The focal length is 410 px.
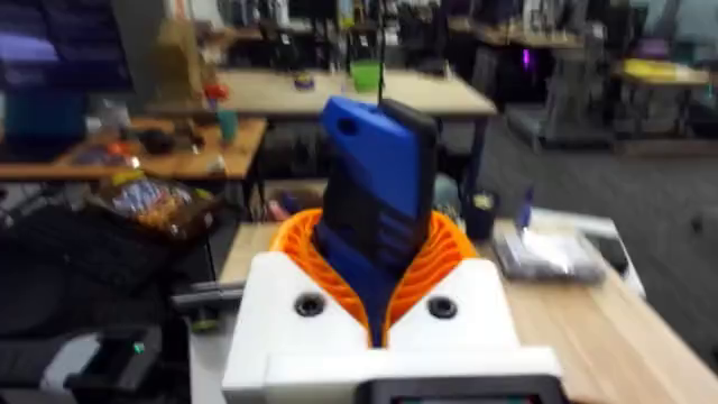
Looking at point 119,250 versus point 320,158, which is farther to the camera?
point 320,158

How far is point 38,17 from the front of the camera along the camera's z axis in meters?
1.471

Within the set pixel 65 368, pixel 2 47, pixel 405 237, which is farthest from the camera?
pixel 2 47

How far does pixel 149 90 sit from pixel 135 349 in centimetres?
199.5

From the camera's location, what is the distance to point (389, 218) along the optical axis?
16.4cm

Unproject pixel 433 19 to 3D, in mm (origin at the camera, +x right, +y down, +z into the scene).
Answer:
(900, -2283, 5298)

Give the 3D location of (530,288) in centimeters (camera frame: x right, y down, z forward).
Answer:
(30.9, 17.3, 76.3)

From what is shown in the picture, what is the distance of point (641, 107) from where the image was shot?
3787 mm

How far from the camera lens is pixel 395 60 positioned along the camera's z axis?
17.316ft

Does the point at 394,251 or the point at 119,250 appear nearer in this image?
the point at 394,251

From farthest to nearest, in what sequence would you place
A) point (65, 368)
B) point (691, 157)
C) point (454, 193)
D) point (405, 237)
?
point (691, 157), point (454, 193), point (65, 368), point (405, 237)

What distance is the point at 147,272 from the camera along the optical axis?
78.5 centimetres

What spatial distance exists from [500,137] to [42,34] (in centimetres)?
354.1

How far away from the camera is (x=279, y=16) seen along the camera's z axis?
13.800 feet

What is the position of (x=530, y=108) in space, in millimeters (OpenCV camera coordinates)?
(1787, -946, 4412)

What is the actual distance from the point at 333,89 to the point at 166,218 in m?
1.814

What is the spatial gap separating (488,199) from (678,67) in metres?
4.158

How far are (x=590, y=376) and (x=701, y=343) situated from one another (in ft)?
5.369

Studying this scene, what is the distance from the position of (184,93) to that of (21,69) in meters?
0.693

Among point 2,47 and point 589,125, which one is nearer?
point 2,47

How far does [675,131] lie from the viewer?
384.4 cm

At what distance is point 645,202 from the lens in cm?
284.2

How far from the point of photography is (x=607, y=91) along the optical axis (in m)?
4.012
